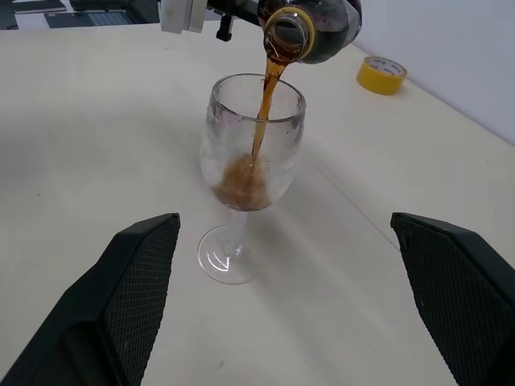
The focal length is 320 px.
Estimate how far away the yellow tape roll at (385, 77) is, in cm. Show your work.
True size ≈ 8.2 cm
Edges: (361, 67), (401, 84)
Apparent size = √((401 - 361)² + (84 - 67)²) = 43 px
Distance = focal length × true size / apparent size = 320 × 8.2 / 43 = 61.0 cm
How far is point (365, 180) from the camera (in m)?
0.436
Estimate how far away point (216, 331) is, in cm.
26.7
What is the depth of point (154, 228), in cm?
8.3
